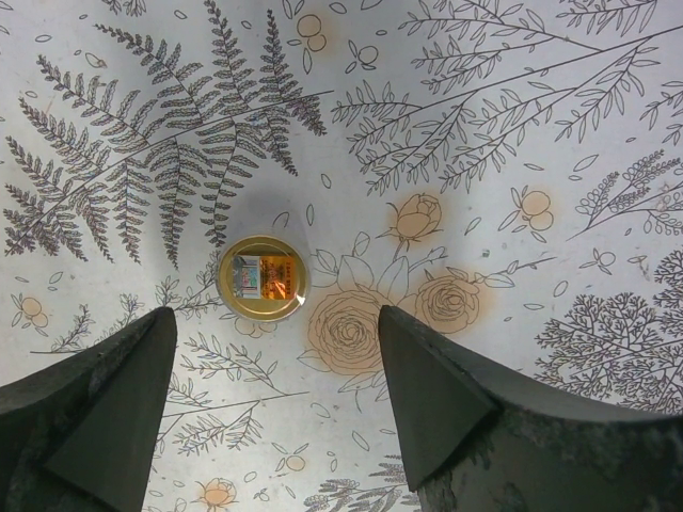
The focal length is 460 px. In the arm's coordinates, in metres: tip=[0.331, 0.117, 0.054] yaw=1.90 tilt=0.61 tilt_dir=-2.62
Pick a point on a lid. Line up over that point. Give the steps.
Lid: pixel (263, 271)
Where the gripper would land: (289, 282)
Error right in the image ≈ -0.010 m
Error up in the image ≈ 0.004 m
Image right, in the arm's axes = (cos(yaw), sin(yaw)) = (cos(1.90), sin(1.90)) = (-0.323, 0.946)
Image up, in the arm's axes = (-sin(yaw), cos(yaw)) = (-0.946, -0.323)
Move = error right × image right + error up × image up = -0.010 × (-0.323, 0.946) + 0.004 × (-0.946, -0.323) = (-0.001, -0.011) m
Goal = tip + move = (0.331, 0.117) + (-0.001, -0.011) = (0.330, 0.106) m
Distance to move = √((-0.001)² + (-0.011)²) = 0.011 m
Lined up to begin with (within 0.02 m)? 0.011 < 0.02, so yes
